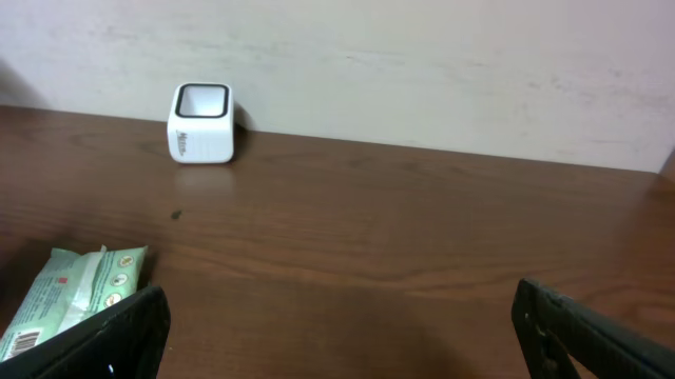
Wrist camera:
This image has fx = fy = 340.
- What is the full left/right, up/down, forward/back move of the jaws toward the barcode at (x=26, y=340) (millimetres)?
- Left by 210 mm, down by 120 mm, forward by 94 mm.
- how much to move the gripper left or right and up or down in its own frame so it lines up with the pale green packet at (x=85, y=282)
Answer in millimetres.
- Left by 195 mm, down by 106 mm.
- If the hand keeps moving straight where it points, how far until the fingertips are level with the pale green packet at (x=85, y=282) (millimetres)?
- 137 mm.
